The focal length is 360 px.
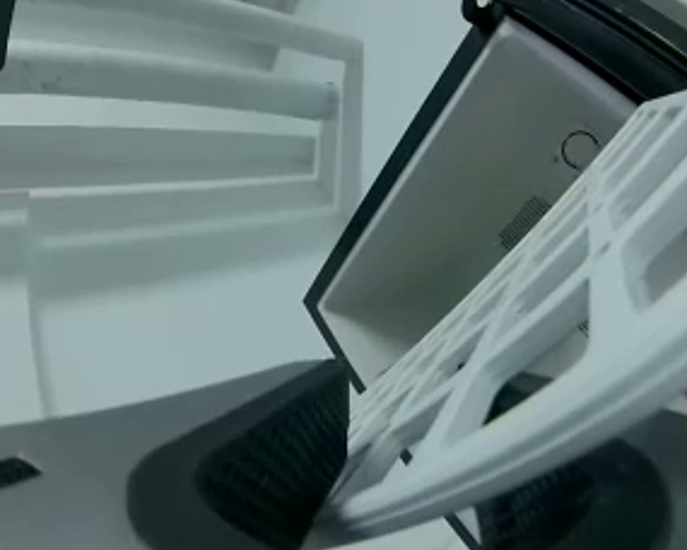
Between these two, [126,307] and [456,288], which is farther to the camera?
[126,307]

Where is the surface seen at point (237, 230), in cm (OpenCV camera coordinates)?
(-31.5, -12.5, 107.0)

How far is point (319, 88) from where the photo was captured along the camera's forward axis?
3.684ft

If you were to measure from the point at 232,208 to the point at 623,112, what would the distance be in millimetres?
1084

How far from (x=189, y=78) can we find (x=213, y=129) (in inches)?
8.69

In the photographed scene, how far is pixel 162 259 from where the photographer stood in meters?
0.909

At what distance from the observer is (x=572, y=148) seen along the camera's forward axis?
0.354 m

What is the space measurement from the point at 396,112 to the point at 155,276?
77.2cm

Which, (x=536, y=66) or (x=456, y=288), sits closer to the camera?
(x=536, y=66)

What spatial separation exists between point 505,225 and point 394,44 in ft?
2.487

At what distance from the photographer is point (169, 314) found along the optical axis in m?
0.833

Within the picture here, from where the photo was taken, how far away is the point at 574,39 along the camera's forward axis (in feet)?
0.497

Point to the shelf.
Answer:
[668,230]

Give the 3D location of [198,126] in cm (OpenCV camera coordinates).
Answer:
(-46.7, -44.4, 105.7)

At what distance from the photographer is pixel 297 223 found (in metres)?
1.190

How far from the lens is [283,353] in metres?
0.890

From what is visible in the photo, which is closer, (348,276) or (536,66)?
(536,66)

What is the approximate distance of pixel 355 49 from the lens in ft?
3.348
